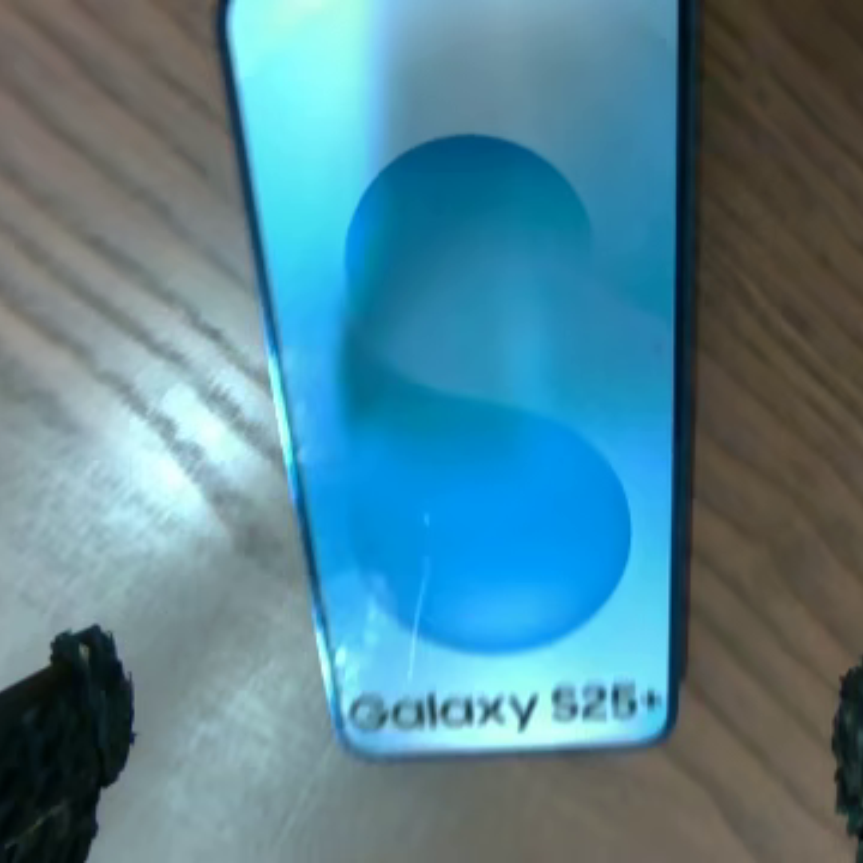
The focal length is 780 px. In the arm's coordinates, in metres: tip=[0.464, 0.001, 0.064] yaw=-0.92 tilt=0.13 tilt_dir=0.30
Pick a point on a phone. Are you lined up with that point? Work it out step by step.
Phone: pixel (466, 130)
Spot straight below the gripper: (463, 503)
Offset right in the picture ≈ 0.001 m
Offset up in the picture ≈ 0.067 m
Picture right, in the arm's axes = (cos(yaw), sin(yaw)) = (cos(-0.92), sin(-0.92)) = (0.606, -0.796)
Picture up, in the arm's axes = (-sin(yaw), cos(yaw)) = (0.796, 0.606)
Move = offset right * picture right + offset up * picture up = 0.001 * (0.606, -0.796) + 0.067 * (0.796, 0.606) = (0.054, 0.040) m
Goal = tip + move = (0.464, 0.001) + (0.054, 0.040) = (0.518, 0.041) m
Distance to move = sqrt(0.054^2 + 0.040^2) = 0.067 m
Lined up (within 0.02 m)? 0.067 >= 0.02, so no
